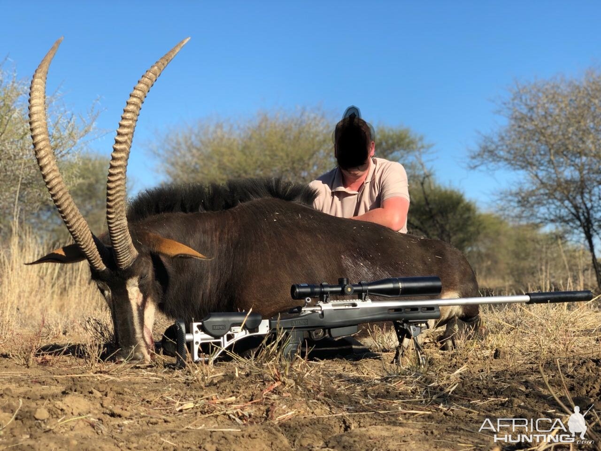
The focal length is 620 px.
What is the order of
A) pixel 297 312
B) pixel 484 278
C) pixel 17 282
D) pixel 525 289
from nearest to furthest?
pixel 297 312 < pixel 17 282 < pixel 525 289 < pixel 484 278

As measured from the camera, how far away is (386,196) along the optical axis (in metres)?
5.89

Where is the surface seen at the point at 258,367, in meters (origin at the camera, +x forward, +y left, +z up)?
(3.74, 0.26, -0.85)

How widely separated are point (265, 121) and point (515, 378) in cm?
1980

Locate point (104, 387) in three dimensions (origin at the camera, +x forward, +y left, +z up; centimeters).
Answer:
(325, 103, -85)

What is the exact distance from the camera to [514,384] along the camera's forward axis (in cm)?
355

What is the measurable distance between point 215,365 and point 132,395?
36.1 inches

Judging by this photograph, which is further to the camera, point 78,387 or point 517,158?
point 517,158

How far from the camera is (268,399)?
319 centimetres

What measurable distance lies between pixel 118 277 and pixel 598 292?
26.7ft

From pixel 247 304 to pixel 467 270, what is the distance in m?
2.20

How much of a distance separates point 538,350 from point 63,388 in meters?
3.31

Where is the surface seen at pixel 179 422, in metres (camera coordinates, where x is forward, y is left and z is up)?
(2.93, 0.57, -0.93)

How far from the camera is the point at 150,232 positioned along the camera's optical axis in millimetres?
4637

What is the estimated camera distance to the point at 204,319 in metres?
3.81

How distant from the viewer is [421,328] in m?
4.43

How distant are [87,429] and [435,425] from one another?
1.61 metres

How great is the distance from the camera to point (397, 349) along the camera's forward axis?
413 centimetres

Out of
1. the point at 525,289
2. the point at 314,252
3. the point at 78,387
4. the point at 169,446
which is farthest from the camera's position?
the point at 525,289

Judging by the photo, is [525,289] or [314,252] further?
[525,289]

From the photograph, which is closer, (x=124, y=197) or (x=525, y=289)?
(x=124, y=197)

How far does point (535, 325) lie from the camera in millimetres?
5422

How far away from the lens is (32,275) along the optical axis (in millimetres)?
8523
